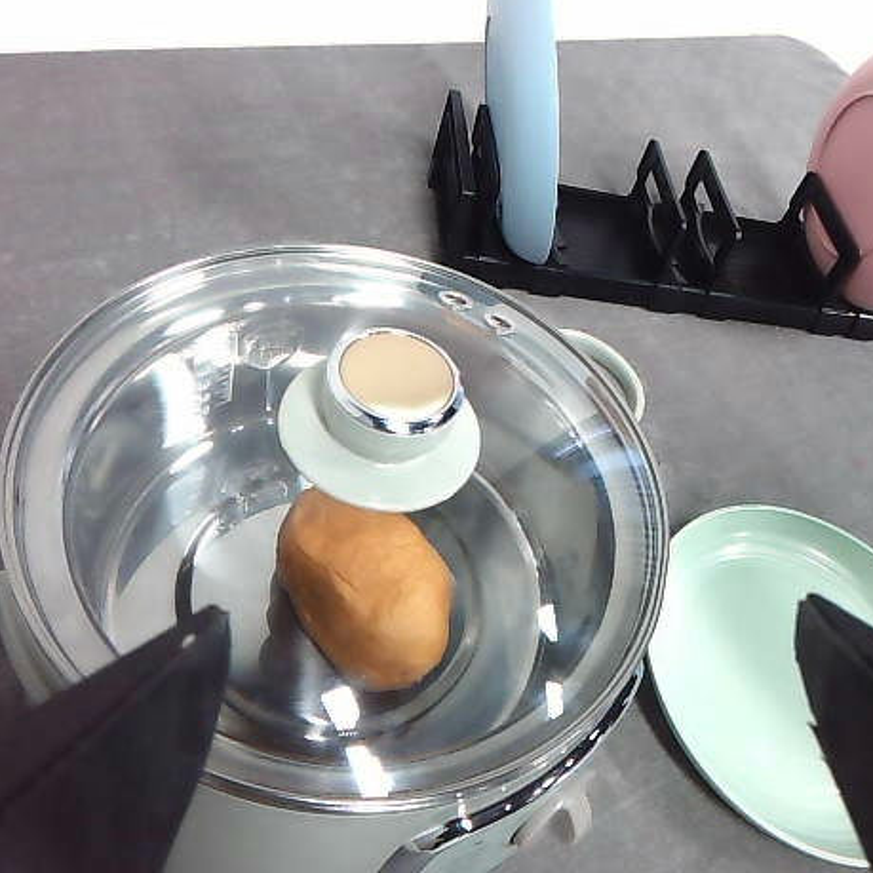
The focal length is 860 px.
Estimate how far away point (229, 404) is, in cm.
39.7
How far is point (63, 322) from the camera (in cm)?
50.5
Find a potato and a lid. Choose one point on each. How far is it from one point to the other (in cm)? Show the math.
Potato: pixel (369, 586), depth ≈ 34.4 cm
Lid: pixel (149, 482), depth ≈ 37.1 cm
Offset in the image plane ≈ 10.7 cm
Depth offset = 37.1 - 34.4 = 2.7 cm
Distance = √(offset in the image plane² + depth offset²) = √(10.7² + 2.7²) = 11.0 cm
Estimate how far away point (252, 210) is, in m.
0.611
